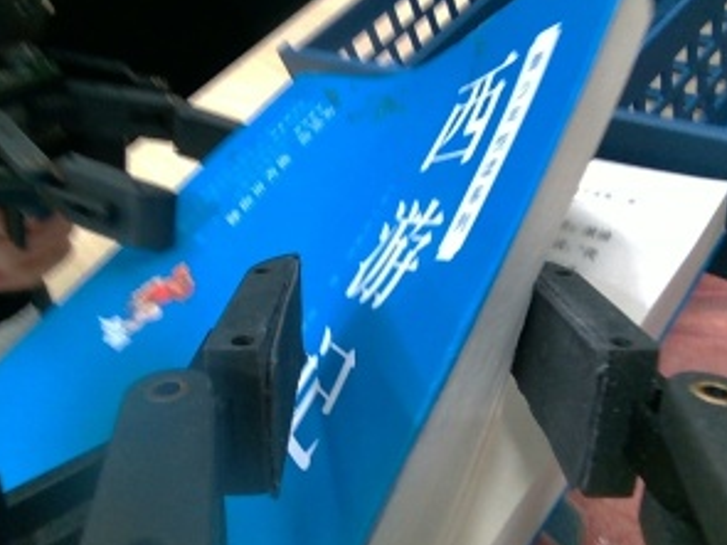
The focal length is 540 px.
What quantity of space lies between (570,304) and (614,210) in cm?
6.7

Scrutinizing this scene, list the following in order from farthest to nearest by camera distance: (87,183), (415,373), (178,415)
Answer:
(87,183) > (415,373) > (178,415)

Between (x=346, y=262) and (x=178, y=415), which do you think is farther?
(x=346, y=262)

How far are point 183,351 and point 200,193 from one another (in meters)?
0.07

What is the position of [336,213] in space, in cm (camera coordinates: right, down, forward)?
(-0.8, -1.7, 15.1)

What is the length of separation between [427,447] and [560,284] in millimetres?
32

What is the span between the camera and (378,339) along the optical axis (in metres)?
0.10

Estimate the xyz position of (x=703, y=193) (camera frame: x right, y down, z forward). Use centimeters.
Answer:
(7.9, -1.8, 12.4)

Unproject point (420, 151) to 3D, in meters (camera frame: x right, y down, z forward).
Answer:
(0.014, -0.030, 0.132)

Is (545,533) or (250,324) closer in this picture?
(250,324)

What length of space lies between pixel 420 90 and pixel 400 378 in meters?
0.10

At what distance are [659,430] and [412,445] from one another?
0.106ft

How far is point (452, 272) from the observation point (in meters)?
0.09

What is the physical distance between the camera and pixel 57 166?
173 millimetres

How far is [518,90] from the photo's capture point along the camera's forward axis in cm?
10.4

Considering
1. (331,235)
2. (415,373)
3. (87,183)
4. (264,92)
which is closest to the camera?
(415,373)

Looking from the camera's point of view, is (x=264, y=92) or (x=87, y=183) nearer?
(x=87, y=183)

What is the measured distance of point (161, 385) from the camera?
0.07 meters

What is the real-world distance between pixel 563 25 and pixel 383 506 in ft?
0.30

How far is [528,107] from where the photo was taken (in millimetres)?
98

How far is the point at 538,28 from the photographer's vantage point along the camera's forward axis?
0.364 feet

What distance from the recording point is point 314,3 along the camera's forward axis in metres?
0.54

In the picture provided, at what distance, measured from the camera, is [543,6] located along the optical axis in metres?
0.11
